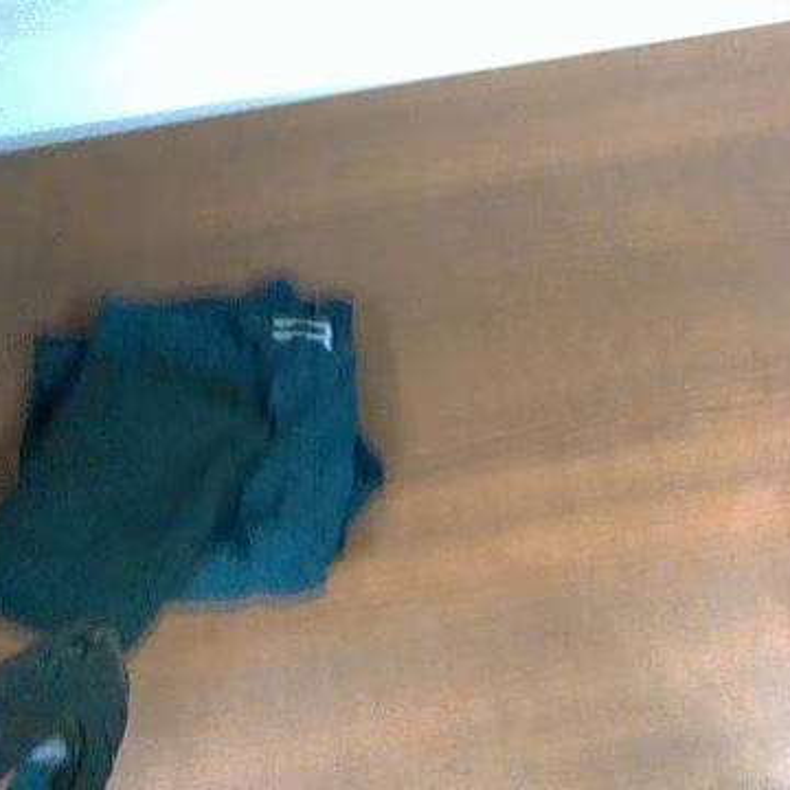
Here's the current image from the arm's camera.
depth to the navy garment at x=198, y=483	0.484 m
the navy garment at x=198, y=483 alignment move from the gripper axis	0.189 m to the left, 0.194 m down
